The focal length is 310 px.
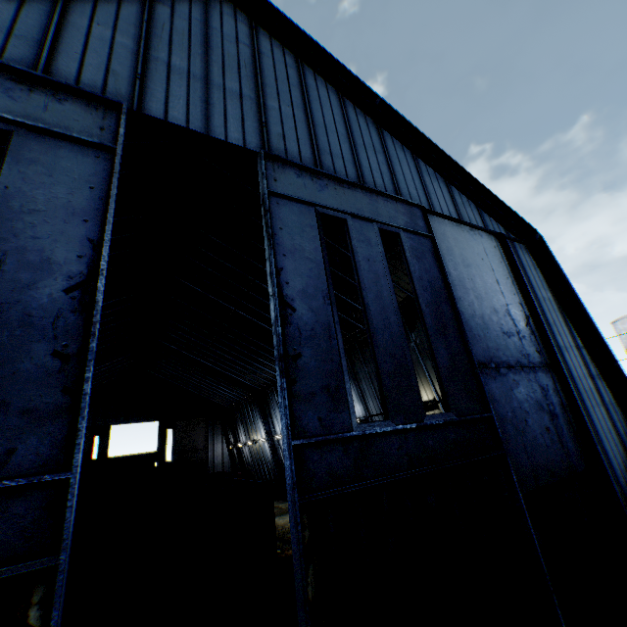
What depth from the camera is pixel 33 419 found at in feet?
10.3

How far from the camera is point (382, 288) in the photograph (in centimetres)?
643

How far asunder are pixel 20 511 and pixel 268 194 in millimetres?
5421

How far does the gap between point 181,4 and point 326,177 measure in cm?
530

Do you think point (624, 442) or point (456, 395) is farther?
point (624, 442)

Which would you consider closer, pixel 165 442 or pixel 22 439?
pixel 22 439

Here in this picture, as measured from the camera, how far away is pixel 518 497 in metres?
5.89

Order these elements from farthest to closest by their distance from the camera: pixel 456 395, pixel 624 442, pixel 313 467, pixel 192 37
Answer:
pixel 624 442, pixel 192 37, pixel 456 395, pixel 313 467

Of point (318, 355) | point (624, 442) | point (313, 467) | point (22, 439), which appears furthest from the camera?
point (624, 442)

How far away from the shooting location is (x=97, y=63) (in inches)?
214

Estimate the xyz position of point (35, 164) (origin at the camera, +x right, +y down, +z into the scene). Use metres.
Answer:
(-3.66, -1.97, 4.14)

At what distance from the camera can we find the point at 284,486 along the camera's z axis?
488 inches

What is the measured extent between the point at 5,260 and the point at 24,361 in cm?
124

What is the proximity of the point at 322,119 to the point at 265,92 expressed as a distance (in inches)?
61.5

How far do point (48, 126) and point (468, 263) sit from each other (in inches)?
365

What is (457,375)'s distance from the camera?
647cm

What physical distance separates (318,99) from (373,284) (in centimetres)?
571

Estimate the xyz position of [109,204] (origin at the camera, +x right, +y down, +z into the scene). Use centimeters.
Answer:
(-287, -153, 440)

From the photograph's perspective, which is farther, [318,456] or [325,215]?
[325,215]

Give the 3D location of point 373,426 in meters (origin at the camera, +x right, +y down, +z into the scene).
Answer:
(0.96, 1.81, 5.01)

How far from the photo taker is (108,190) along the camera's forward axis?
447 centimetres

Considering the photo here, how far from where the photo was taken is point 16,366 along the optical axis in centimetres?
325

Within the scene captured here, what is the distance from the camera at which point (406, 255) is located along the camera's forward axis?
7273mm
